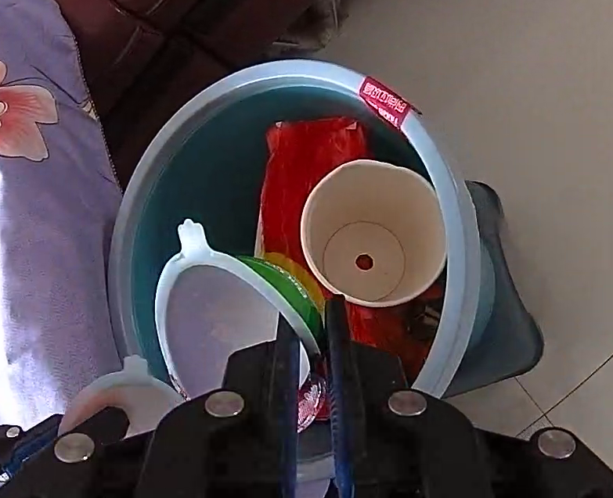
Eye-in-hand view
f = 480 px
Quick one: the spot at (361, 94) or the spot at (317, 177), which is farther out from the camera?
spot at (317, 177)
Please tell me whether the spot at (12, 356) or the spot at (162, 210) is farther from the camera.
spot at (162, 210)
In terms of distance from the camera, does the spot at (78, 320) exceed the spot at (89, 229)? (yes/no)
no
